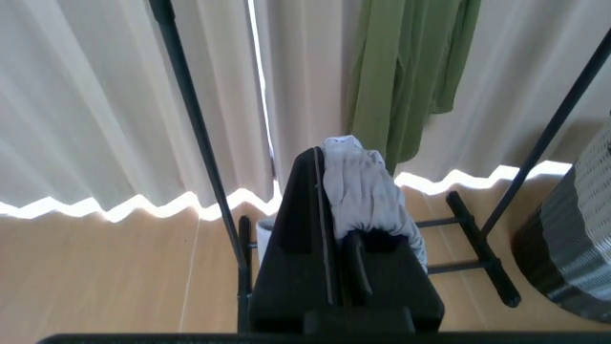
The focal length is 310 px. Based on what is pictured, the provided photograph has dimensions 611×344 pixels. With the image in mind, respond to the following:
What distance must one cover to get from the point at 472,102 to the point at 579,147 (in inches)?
19.00

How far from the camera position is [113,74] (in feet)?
2.25

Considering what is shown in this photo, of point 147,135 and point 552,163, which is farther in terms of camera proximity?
point 552,163

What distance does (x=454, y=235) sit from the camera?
929 millimetres

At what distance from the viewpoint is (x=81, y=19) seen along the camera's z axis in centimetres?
59.6

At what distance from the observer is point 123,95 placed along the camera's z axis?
2.382 feet

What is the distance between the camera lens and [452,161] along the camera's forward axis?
3.277ft

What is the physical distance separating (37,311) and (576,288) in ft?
4.22

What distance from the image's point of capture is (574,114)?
885 mm

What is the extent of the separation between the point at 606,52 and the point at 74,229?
130.5cm

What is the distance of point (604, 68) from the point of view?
2.560 ft

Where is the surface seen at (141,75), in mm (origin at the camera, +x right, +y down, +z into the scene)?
(-375, -228, 698)

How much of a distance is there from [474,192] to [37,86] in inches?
49.83

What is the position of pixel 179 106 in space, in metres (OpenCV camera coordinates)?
(-0.307, -0.168, 0.751)

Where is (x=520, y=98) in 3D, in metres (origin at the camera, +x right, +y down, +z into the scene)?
(0.593, -0.208, 0.832)

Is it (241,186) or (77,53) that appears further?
(241,186)

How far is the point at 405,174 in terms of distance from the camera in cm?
104.3

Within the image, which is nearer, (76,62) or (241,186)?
(76,62)

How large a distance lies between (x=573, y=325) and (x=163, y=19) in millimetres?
1102

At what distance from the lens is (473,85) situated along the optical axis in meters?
0.79

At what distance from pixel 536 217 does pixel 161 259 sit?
1.03 metres
